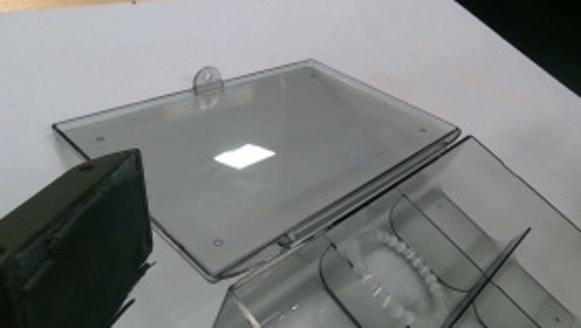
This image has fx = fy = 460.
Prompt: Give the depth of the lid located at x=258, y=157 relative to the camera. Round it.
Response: Depth: 0.24 m.

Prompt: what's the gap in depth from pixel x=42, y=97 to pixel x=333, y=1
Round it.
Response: Roughly 0.19 m farther from the camera.

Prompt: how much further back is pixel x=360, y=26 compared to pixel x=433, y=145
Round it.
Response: That's about 0.17 m.

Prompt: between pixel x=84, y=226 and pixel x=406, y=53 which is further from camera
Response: Pixel x=406, y=53 is the more distant one.

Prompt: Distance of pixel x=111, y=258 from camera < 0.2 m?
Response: Yes.

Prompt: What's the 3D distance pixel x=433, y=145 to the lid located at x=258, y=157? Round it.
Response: I get 0.10 m.

